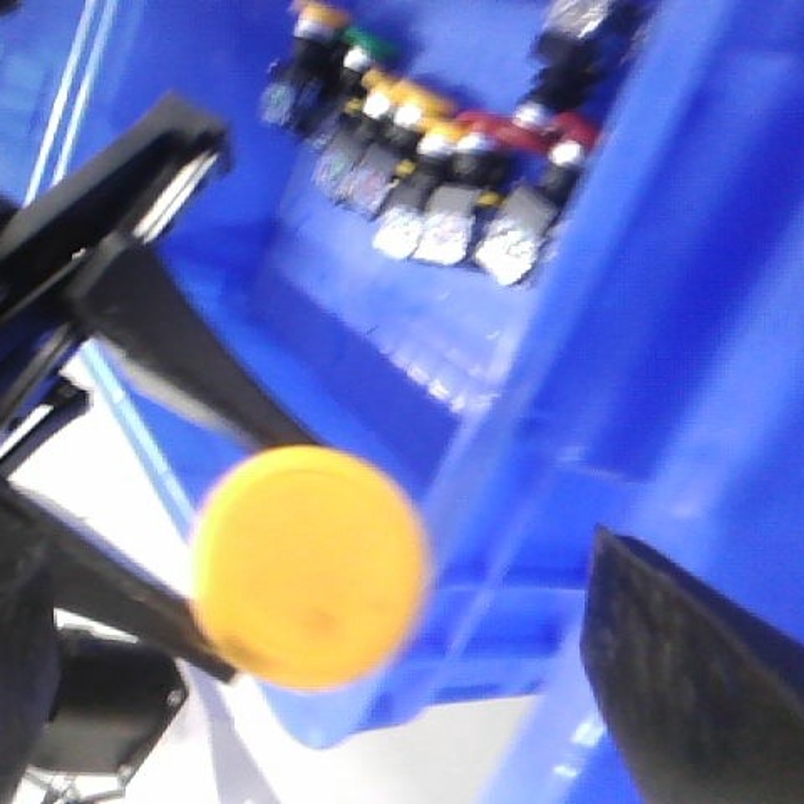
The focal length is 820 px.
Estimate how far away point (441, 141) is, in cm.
38.5
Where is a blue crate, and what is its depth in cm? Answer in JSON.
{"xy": [563, 422], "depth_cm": 19.9}
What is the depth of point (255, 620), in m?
0.113
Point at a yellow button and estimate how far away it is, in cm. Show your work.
Position in the image: (310, 545)
Opposite edges: (310, 448), (310, 689)
Apparent size = 689 - 448 = 241 px
Real size ~ 3.4 cm
Distance = focal length * real size / apparent size = 820 * 3.4 / 241 = 11.6 cm
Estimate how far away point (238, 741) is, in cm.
47.1
